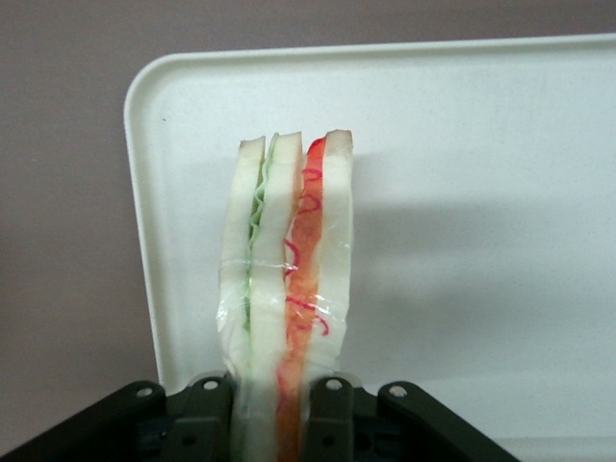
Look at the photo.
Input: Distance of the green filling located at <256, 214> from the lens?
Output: about 13.1cm
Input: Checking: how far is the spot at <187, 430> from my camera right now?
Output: about 9.1cm
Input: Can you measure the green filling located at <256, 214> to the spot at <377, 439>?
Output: about 7.8cm
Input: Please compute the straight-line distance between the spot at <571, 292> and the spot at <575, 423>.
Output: about 9.5cm
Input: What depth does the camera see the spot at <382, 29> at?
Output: about 20.6cm
